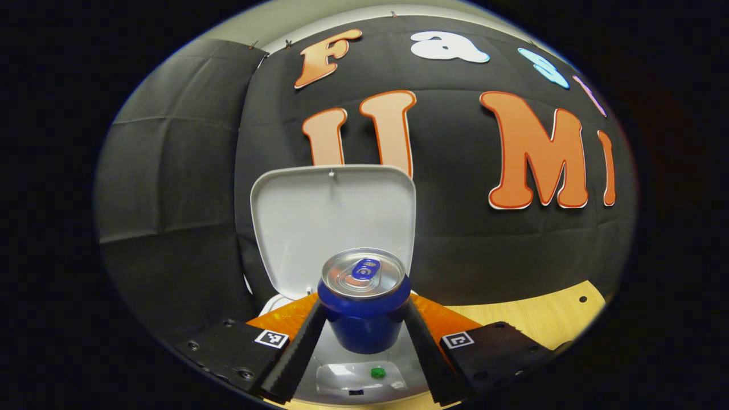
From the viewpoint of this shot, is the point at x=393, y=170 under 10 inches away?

yes

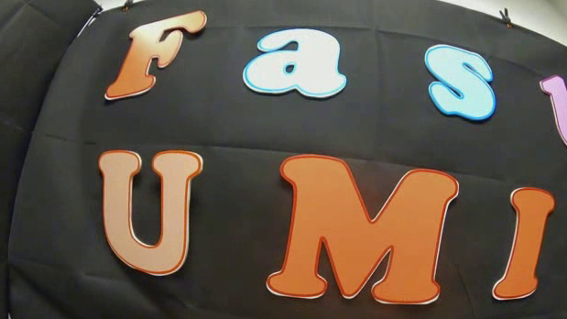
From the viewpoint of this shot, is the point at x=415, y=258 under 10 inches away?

no

